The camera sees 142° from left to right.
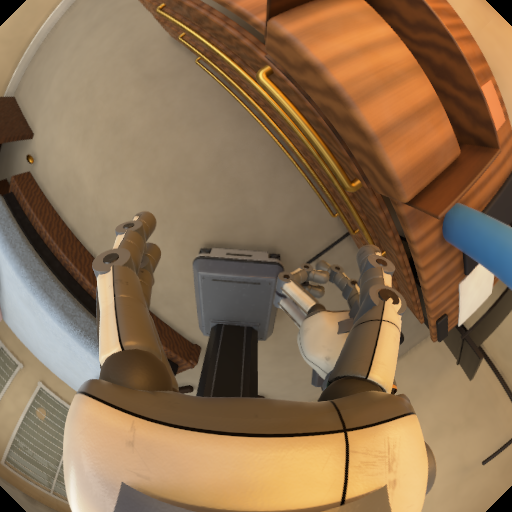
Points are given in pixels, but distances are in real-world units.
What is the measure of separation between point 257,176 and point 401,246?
0.792 m

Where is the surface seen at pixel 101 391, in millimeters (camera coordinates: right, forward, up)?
(-29, 25, -25)

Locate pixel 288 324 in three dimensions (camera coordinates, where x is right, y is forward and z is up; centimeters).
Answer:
(24.7, 150.3, -52.0)

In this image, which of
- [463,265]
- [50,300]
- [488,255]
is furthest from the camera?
[50,300]

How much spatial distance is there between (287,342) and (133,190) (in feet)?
5.214

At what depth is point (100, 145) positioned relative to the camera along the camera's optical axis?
0.909 m

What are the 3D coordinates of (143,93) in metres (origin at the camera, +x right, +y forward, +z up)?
(-0.636, 0.793, 0.919)

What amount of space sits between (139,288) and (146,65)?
4.611ft

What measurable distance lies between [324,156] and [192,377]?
7.680 ft

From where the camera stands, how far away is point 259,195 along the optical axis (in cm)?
108.3

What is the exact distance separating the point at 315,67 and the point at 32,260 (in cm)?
166.0

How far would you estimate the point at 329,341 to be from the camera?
0.149m

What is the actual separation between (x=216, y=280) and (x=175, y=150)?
0.735 metres

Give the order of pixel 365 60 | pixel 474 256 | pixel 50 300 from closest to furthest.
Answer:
pixel 365 60, pixel 474 256, pixel 50 300

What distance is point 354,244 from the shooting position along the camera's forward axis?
1.204 m

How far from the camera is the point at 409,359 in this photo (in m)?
1.698

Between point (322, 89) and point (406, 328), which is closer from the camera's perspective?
point (322, 89)

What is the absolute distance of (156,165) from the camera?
99.7 cm

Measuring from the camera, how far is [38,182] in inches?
37.62

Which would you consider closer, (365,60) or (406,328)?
(365,60)

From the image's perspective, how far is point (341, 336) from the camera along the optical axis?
14.7cm

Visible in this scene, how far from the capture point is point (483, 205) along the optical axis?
30.1 centimetres

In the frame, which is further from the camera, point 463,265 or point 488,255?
point 463,265
